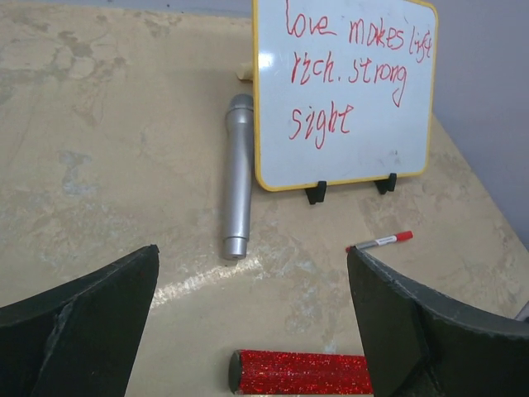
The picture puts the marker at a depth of 51.7cm.
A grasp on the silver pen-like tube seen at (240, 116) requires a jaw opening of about 3.2cm.
